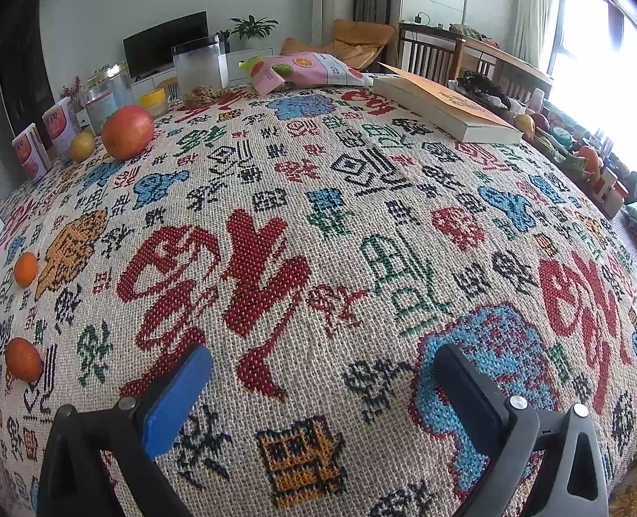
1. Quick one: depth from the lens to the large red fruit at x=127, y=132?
215 mm
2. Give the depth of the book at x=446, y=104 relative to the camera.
267 mm
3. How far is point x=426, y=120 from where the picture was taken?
290 mm
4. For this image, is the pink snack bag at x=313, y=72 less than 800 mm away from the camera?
yes
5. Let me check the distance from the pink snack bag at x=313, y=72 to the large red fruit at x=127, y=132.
281 mm
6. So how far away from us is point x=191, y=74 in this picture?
302 mm
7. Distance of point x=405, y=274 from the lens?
140 mm
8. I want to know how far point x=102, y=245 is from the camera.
158 mm
